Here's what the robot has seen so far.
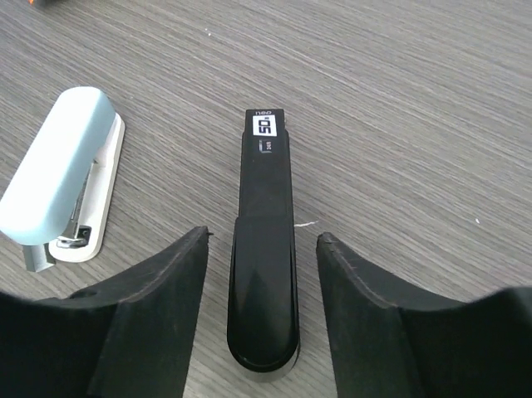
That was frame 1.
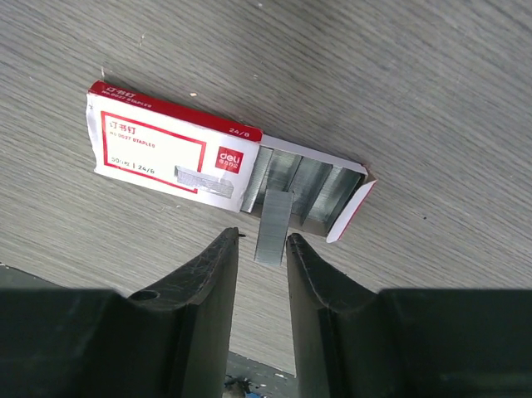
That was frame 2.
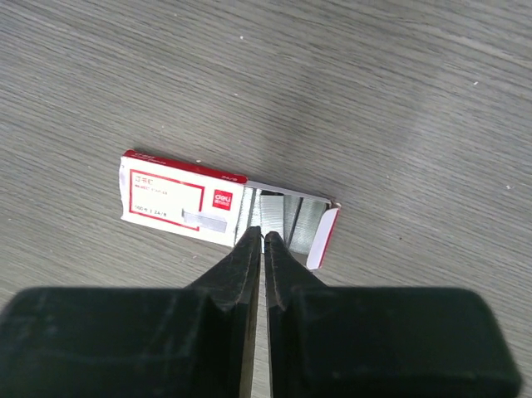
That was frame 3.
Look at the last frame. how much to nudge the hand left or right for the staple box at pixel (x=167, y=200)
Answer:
5.1cm left
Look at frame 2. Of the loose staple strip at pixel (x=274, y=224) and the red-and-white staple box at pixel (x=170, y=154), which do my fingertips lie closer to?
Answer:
the loose staple strip
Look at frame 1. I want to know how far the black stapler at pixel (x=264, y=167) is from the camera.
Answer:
~16.7cm
